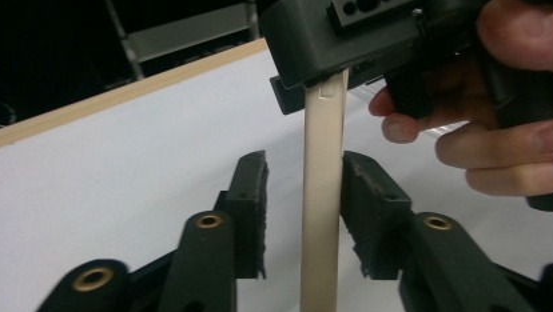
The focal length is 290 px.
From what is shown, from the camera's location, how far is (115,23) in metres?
1.431

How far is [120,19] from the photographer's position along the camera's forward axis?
1.504 metres

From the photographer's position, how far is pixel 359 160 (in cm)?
9.4

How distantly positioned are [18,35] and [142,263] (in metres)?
1.299

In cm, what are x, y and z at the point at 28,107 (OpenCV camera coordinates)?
(-103.1, -20.3, 120.8)

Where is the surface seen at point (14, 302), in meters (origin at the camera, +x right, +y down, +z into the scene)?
(-0.180, 0.101, 0.200)

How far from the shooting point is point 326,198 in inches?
3.44

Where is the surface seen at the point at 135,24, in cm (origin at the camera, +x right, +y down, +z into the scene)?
(-76.5, -71.4, 157.5)

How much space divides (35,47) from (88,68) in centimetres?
18.3

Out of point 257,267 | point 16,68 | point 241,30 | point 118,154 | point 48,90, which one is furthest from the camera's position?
point 241,30

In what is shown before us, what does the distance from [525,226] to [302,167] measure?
174 millimetres

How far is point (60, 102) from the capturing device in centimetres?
124.8

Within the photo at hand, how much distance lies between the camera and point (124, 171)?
28.6 cm

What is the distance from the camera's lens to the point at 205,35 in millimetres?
1835

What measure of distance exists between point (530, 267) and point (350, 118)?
0.639 feet

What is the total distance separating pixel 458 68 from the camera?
15.6 centimetres

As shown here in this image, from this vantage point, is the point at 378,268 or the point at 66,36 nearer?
the point at 378,268

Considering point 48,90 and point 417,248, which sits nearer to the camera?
point 417,248

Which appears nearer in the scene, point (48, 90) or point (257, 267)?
point (257, 267)

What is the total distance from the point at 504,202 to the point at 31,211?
0.399 meters

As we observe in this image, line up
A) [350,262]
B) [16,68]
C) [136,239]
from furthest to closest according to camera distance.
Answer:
[16,68] → [136,239] → [350,262]

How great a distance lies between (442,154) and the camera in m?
0.153

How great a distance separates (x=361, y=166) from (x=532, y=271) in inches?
7.18
